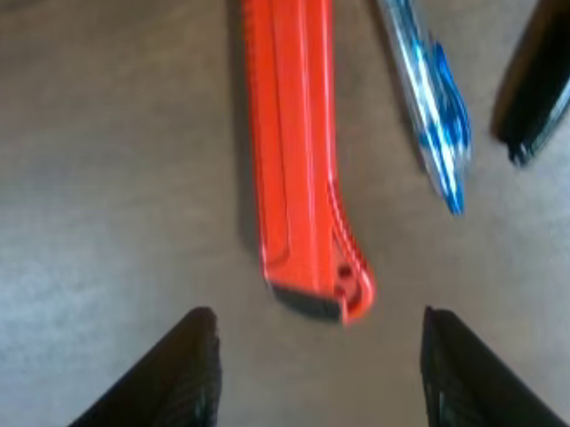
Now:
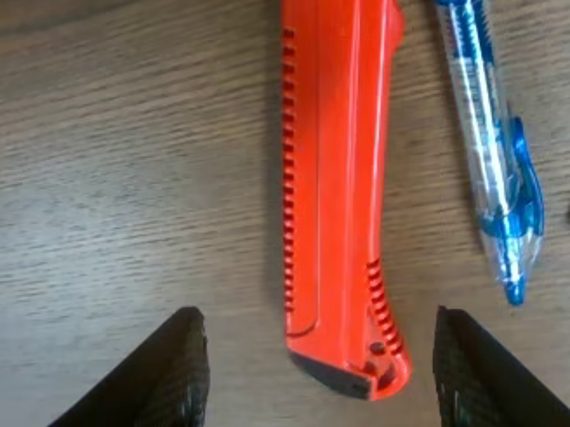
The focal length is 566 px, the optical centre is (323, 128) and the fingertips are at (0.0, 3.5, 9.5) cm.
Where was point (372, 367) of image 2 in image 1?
[341, 289]
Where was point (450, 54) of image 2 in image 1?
out of view
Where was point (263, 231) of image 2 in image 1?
[234, 179]
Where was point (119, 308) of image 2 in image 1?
[104, 274]
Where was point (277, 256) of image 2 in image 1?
[248, 201]
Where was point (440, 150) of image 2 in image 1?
[378, 81]
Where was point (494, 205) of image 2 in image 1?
[428, 122]
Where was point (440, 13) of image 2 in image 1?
out of view
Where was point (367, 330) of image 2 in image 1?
[334, 254]
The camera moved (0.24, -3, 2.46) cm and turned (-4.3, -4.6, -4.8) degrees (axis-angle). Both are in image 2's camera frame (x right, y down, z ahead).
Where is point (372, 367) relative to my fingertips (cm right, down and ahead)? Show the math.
Match in image 1: (341, 289)
Lens distortion: small
Corrected for the turn = (341, 289) rotated by (4.3, 4.6, 4.8) degrees = (374, 247)
Disparity in y = 247 - 367 = -120 px
Pixels from centre = 247 - 128 = 119 px
Depth = (focal length * move down - pixels from centre * move ahead) / disparity = (566 * (-3) - 119 * 2.46) / (-120) = (-1698 - 292.74) / (-120) = -1990.74 / (-120) = 16.6 cm
Right of the camera = (x - centre x) * depth / focal length = (372 - 323) * 16.6 / 566 = 1.4 cm
Down from the camera = (y - centre y) * depth / focal length = (367 - 128) * 16.6 / 566 = 7.0 cm
Offset = (right, down, depth) - fingertips = (1.4, 7.0, 16.6) - (0.0, 3.5, 9.5) = (1.4, 3.5, 7.1) cm
Is that point where the fingertips would close? no
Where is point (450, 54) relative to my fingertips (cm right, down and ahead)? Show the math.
Match in image 1: out of view, so can't triangulate
Estimated depth: about 12.2 cm
Right of the camera = (x - centre x) * depth / focal length = (450 - 323) * 12.2 / 566 = 2.7 cm
Down from the camera = (y - centre y) * depth / focal length = (54 - 128) * 12.2 / 566 = -1.6 cm
Offset = (right, down, depth) - fingertips = (2.7, -1.6, 12.2) - (0.0, 3.5, 9.5) = (2.7, -5.1, 2.7) cm
Is that point where the fingertips would close? no
